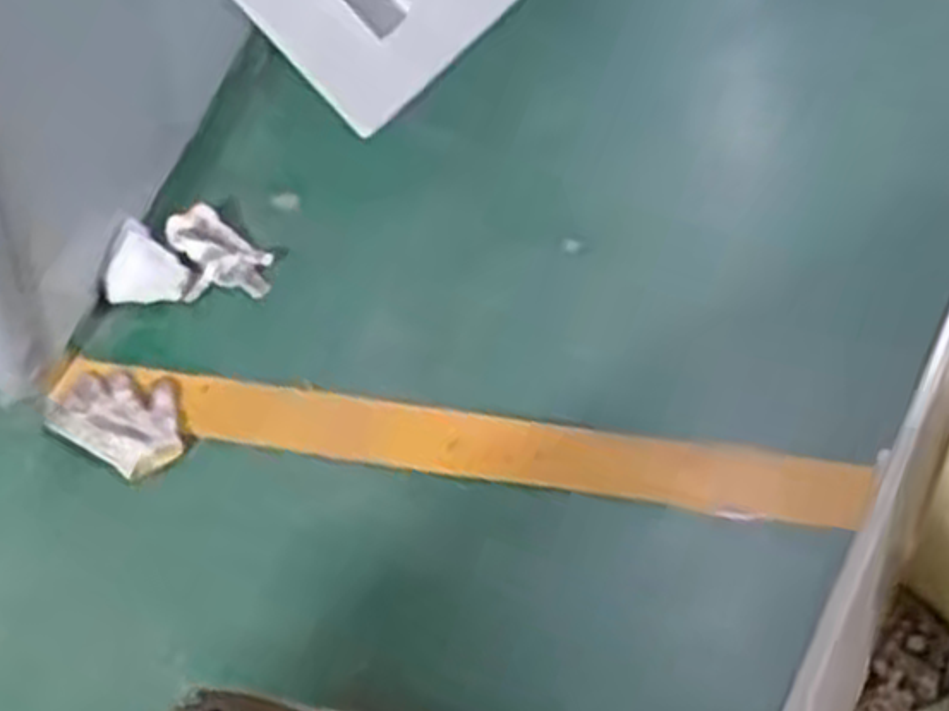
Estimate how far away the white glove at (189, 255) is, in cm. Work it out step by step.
Edges: (105, 259), (276, 255)
Real size ≈ 23.9 cm
Size in the image = √((276 - 105)² + (259 - 255)²) = 171 px
Focal length ≈ 1310 px
Distance from the camera = focal length · real size / size in the image = 1310 · 23.9 / 171 = 183.1 cm
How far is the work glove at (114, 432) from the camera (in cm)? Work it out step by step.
Edges: (43, 423), (181, 424)
Real size ≈ 17.2 cm
Size in the image = √((181 - 43)² + (424 - 423)²) = 138 px
Distance from the camera = focal length · real size / size in the image = 1310 · 17.2 / 138 = 163.3 cm
